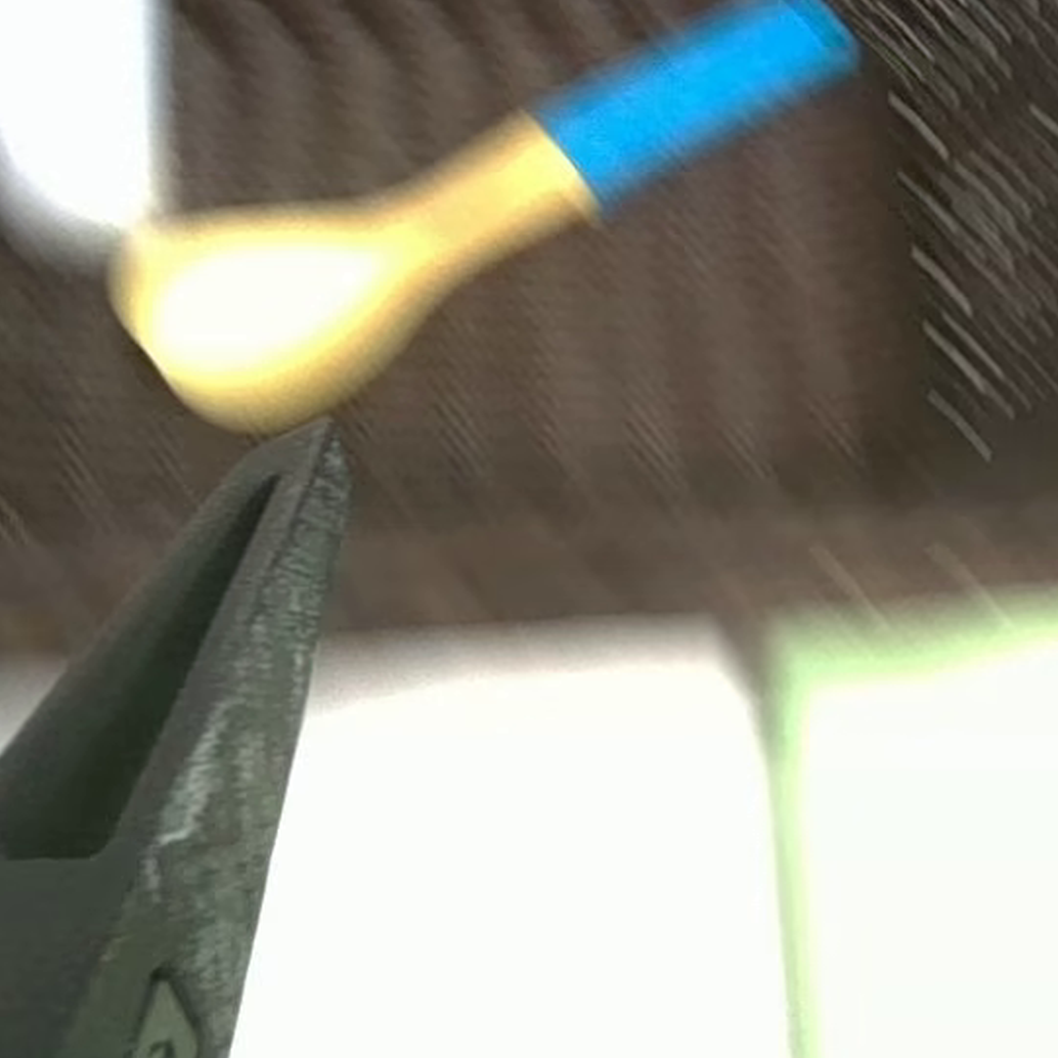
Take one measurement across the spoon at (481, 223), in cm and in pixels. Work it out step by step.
Physical size ≈ 17.3 cm
Edges: (142, 353), (798, 103)
Size in pixels = √((798 − 142)² + (353 − 103)²) = 702 px
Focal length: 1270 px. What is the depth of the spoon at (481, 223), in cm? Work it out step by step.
Distance from the camera = focal length × physical size ÷ size in pixels = 1270 × 17.3 ÷ 702 = 31.3 cm
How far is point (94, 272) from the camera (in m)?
0.291
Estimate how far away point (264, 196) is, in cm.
30.1
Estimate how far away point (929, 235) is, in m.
0.320
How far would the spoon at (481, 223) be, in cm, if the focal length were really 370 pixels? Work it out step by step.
Distance from the camera = focal length × physical size ÷ size in pixels = 370 × 17.3 ÷ 702 = 9.1 cm
